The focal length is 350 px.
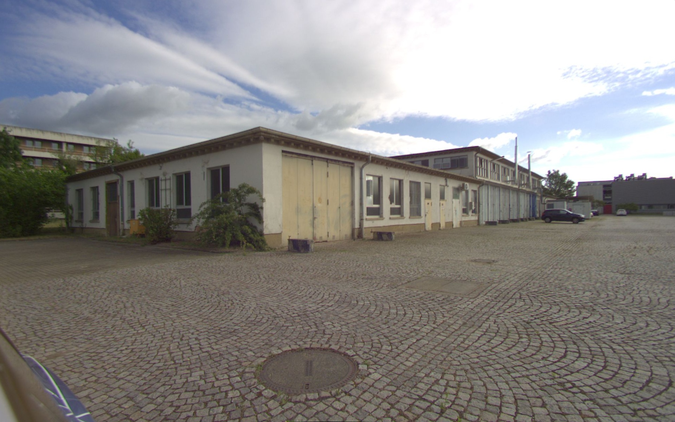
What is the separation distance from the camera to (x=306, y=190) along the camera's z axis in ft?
48.4

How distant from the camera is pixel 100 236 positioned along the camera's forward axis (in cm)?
2268

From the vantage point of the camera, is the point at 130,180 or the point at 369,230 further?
the point at 130,180

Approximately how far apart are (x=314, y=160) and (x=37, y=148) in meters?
75.3

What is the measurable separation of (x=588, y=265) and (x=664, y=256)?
4038mm

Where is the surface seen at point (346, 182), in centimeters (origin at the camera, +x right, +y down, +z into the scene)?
(70, -130, 1705)

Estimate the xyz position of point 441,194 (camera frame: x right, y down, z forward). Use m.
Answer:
(8.27, -1.09, 26.65)

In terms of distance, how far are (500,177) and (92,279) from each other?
42464 mm

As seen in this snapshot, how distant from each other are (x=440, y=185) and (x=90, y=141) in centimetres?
6885

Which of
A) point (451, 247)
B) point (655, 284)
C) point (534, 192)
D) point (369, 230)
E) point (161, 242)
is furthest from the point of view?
point (534, 192)

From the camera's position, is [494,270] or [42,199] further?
[42,199]

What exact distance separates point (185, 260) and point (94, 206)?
18195 millimetres

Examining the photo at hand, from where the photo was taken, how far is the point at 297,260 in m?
10.2

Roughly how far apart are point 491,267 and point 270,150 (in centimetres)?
837

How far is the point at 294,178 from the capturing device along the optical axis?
14222mm

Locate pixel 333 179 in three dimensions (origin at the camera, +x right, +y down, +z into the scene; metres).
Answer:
(0.05, -1.34, 16.19)

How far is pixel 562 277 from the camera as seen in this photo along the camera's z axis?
285 inches

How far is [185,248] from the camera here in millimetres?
13365

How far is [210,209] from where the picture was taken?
12.1 meters

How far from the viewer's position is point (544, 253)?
12344 mm

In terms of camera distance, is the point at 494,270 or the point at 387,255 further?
the point at 387,255

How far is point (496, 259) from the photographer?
10.8 m

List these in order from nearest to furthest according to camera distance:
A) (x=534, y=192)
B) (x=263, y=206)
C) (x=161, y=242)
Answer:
(x=263, y=206), (x=161, y=242), (x=534, y=192)
